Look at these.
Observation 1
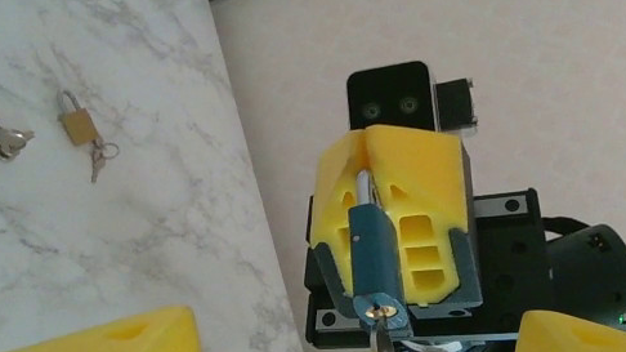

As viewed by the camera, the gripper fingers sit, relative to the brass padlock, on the right.
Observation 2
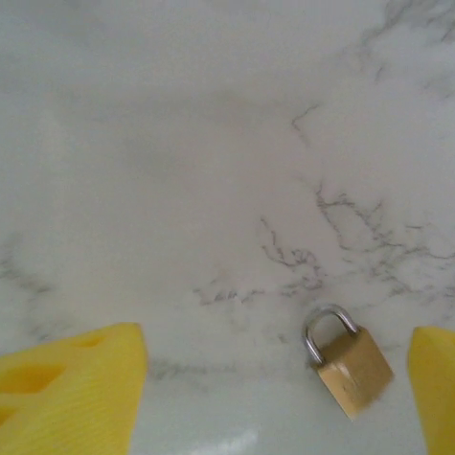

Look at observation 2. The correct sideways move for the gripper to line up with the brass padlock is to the right.
